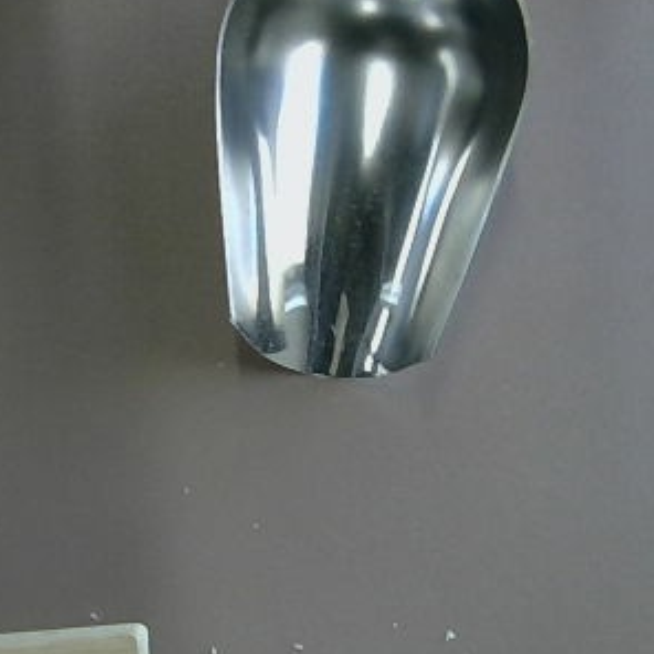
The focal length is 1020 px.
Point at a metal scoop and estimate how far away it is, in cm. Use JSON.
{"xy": [367, 160], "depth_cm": 33.0}
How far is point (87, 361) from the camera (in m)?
0.35
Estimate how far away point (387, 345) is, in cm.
33.4
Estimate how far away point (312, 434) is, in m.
0.35
